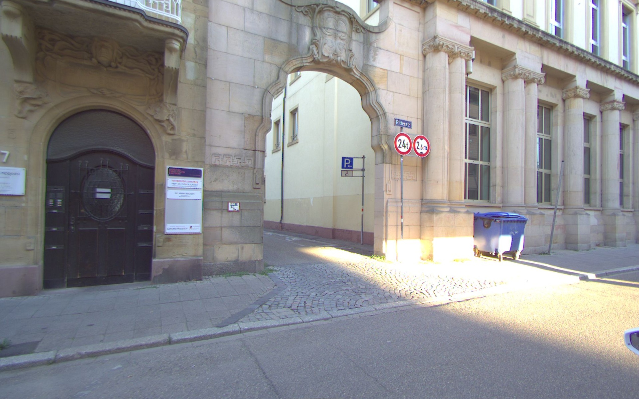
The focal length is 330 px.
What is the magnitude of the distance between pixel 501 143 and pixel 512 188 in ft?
4.93

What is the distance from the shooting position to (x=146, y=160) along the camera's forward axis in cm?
607

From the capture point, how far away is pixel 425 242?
8.97 meters

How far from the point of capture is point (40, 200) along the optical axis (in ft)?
17.7

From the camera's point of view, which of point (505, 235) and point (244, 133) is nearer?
point (244, 133)

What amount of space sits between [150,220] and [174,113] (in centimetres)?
193

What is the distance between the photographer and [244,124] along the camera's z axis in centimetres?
704

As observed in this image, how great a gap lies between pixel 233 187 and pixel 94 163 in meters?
2.45

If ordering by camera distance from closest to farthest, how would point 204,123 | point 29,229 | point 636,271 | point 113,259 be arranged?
1. point 29,229
2. point 113,259
3. point 204,123
4. point 636,271

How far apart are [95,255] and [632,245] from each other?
18.4m

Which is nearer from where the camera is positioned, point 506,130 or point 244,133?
point 244,133

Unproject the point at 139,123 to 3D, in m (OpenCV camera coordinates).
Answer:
(-3.26, -1.34, 5.87)

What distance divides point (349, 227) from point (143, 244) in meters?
7.76

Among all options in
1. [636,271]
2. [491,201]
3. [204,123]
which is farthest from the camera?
[491,201]

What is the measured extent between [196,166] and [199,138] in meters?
0.52

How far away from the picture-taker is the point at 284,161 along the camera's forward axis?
1859cm

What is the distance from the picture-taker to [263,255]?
8436 millimetres

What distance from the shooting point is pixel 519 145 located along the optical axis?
10863mm

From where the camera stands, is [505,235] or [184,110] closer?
[184,110]

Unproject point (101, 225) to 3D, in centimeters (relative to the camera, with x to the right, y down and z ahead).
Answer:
(-391, 41, 582)

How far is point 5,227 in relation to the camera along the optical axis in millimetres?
4963

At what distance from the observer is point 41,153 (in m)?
5.33

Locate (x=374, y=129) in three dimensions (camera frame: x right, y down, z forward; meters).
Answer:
(1.43, -1.88, 8.88)
